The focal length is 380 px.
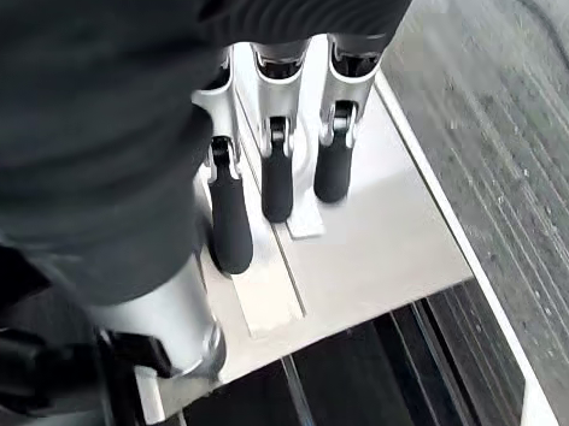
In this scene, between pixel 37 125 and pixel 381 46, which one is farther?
pixel 381 46

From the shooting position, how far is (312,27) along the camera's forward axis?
3.20 inches

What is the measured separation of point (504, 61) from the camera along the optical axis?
0.63 m

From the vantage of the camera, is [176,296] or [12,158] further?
[176,296]

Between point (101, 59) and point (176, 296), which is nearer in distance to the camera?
point (101, 59)

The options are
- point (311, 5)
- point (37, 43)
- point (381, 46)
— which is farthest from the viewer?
point (381, 46)

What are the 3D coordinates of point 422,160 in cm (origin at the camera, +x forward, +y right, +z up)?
(16.8, 5.8, 2.3)

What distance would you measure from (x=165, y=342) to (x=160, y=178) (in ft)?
0.16

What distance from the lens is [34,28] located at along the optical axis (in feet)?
0.14

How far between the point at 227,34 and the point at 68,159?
0.04m

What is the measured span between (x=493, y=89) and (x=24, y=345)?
0.70 metres

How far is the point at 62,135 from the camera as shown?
0.05m

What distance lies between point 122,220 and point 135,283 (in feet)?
0.05

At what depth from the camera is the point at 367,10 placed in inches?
3.33

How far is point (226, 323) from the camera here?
13.6 cm

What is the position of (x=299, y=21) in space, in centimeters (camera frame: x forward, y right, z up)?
(7.8, 0.3, 3.9)

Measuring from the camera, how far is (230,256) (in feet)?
0.41

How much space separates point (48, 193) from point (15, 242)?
1.1cm

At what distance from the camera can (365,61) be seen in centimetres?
11.5

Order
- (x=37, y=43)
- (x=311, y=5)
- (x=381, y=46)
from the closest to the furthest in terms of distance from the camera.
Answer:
(x=37, y=43) < (x=311, y=5) < (x=381, y=46)

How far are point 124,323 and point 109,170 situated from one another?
4.0 centimetres

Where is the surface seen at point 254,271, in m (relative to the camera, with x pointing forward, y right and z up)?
(0.138, -0.011, -0.021)

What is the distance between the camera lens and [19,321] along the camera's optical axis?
11.5 centimetres
